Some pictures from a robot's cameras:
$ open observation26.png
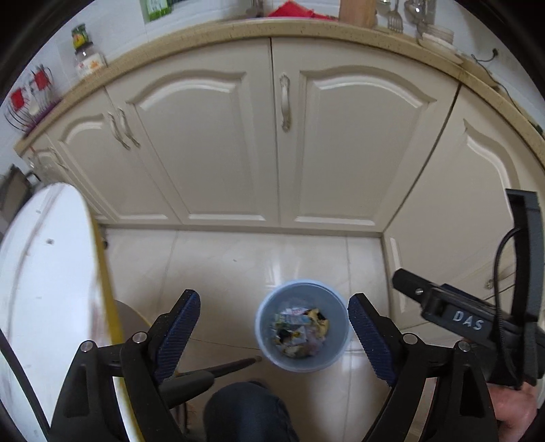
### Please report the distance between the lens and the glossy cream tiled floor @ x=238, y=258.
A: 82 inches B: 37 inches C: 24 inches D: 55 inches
B

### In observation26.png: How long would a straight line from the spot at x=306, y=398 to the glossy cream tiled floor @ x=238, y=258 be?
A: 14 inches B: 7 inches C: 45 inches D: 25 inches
D

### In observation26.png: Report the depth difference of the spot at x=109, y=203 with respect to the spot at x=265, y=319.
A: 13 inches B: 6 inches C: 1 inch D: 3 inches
B

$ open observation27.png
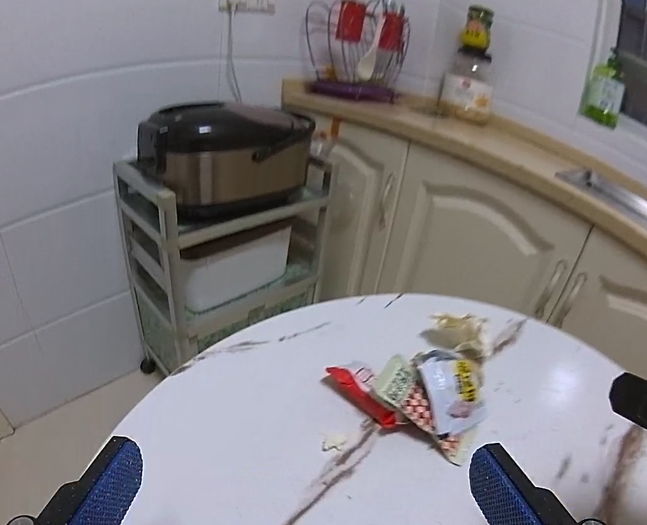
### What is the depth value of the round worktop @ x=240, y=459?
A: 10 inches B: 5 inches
A

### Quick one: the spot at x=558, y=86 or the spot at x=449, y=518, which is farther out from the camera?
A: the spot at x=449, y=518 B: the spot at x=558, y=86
B

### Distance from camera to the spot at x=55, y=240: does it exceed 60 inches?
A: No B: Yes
A

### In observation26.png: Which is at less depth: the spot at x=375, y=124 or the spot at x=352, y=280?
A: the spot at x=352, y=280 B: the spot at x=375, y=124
B

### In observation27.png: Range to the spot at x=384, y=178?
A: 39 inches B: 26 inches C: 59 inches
A

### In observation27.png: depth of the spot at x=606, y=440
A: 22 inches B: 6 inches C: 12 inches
C

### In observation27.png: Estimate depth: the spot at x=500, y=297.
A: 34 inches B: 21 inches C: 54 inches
A

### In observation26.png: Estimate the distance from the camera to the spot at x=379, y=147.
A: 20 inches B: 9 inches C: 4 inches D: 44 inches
A

